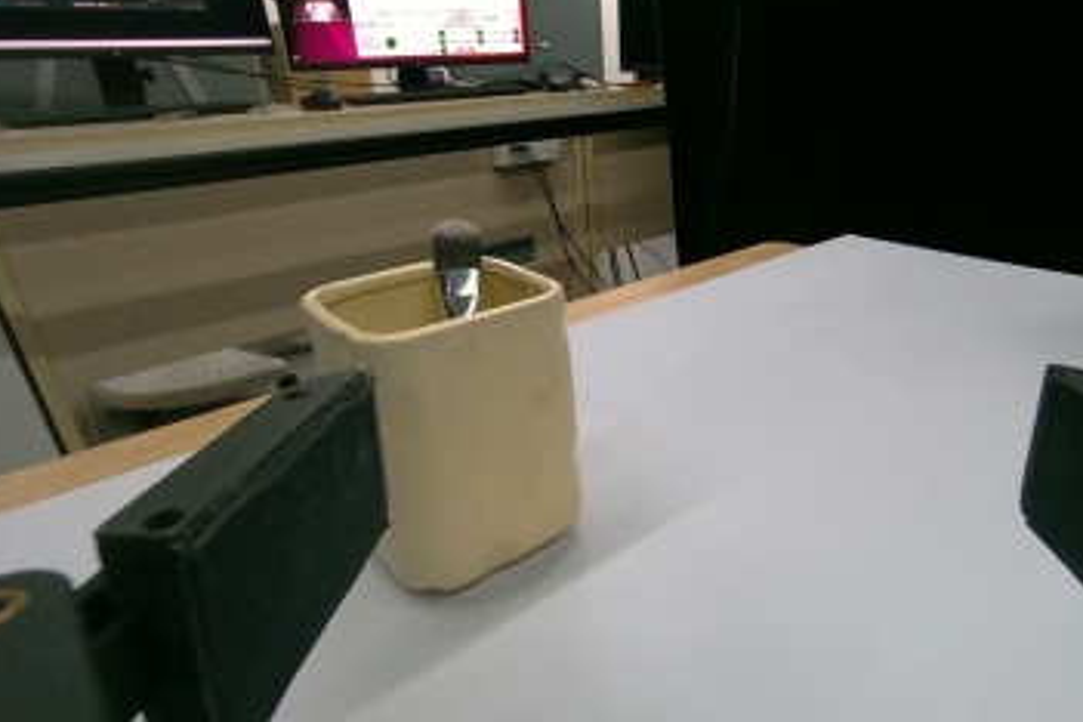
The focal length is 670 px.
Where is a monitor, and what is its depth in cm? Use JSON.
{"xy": [405, 26], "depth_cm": 168.0}
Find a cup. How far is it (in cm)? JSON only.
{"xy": [473, 374], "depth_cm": 23.2}
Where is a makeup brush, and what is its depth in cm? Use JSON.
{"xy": [455, 239], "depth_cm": 28.5}
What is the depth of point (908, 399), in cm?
38.8
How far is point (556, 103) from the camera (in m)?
1.468
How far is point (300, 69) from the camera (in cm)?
161.4
